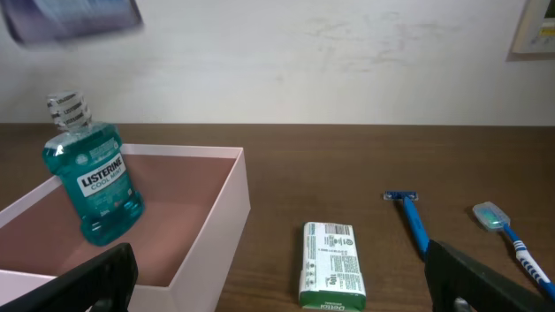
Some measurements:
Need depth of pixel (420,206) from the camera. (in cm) 37.6 centimeters
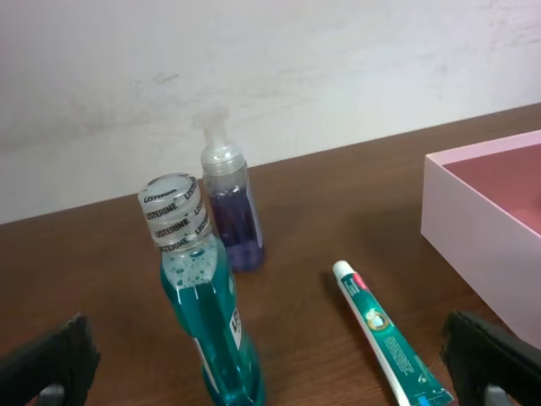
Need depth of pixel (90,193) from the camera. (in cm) 60.7 centimeters
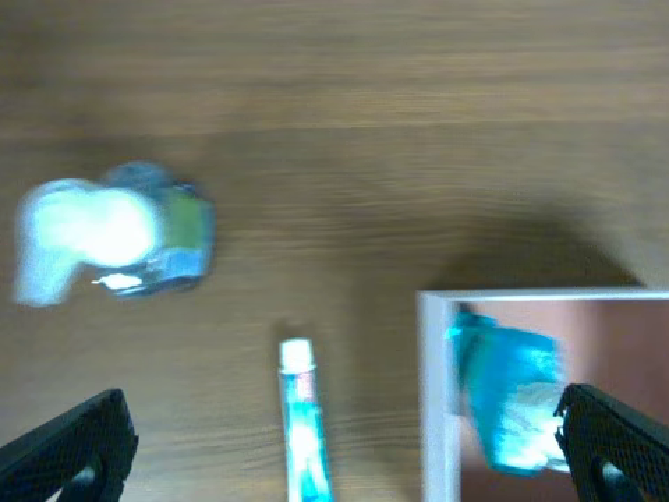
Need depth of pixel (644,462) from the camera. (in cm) 6.8 centimeters
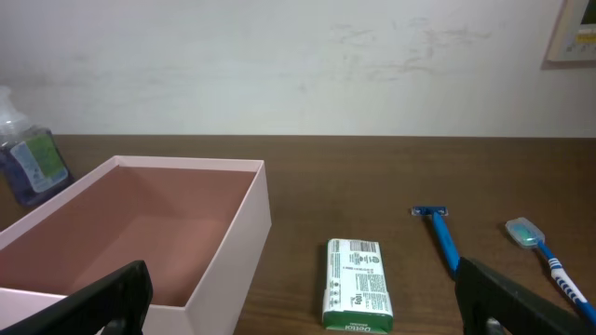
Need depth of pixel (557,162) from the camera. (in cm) 48.8 centimeters
